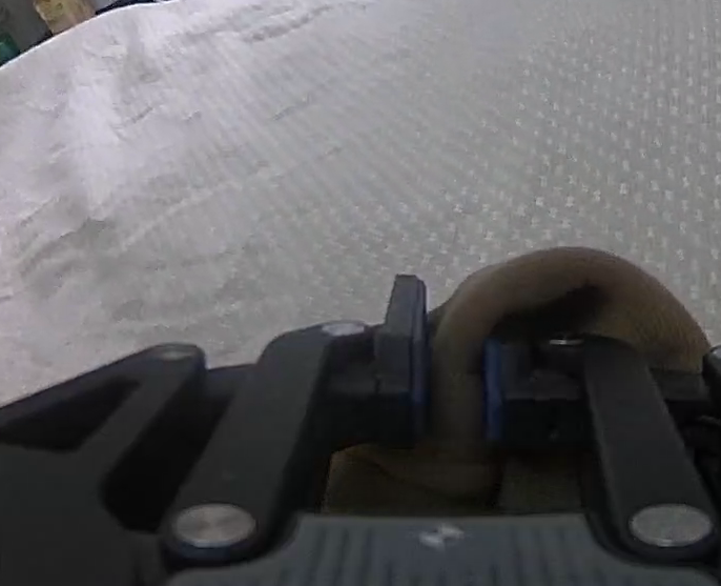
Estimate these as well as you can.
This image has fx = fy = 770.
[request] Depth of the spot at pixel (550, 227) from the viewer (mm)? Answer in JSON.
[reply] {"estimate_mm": 234}
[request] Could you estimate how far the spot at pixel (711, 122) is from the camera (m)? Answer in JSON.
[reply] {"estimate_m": 0.220}
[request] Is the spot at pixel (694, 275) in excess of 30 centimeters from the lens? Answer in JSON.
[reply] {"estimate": false}
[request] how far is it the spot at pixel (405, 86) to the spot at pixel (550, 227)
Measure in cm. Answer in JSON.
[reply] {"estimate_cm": 12.1}
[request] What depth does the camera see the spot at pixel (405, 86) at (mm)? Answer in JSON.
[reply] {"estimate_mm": 326}
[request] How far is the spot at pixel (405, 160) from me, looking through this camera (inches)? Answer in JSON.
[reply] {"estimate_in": 11.6}
